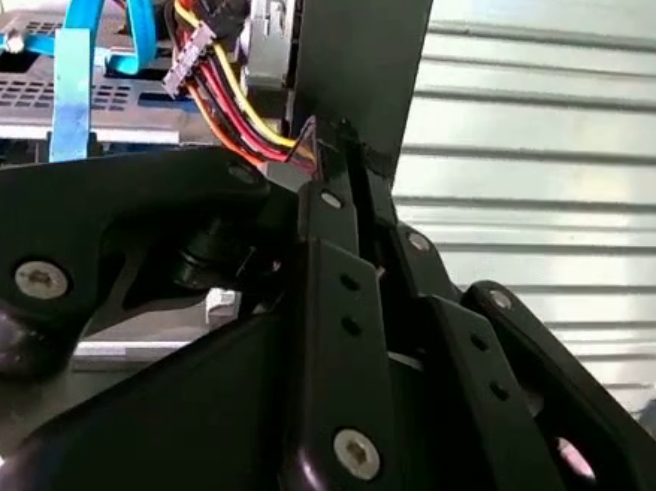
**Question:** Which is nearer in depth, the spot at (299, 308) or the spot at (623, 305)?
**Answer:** The spot at (299, 308)

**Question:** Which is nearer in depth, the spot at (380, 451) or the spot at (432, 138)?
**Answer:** The spot at (380, 451)

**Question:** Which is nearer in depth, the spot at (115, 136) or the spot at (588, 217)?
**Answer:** The spot at (115, 136)

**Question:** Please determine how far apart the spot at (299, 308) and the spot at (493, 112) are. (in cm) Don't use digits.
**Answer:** Thirty-three centimetres

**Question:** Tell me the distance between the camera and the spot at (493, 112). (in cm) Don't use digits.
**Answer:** Thirty-eight centimetres

